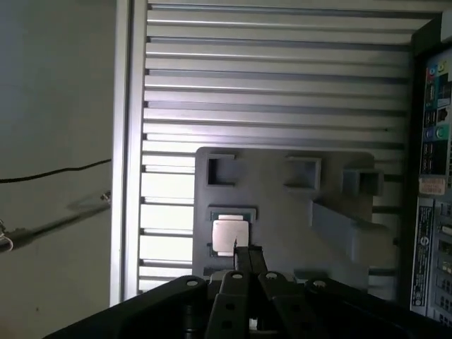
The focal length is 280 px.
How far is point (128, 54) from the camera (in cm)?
34.4
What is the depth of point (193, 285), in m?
0.107
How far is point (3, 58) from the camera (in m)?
1.182
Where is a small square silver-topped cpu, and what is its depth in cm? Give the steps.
Location: (229, 229)
Opposite edges: (230, 215), (230, 256)
Size in the image = 256 - 215 = 41 px
Physical size: about 4.9 cm
Distance = focal length * physical size / size in the image = 280 * 4.9 / 41 = 33.5 cm
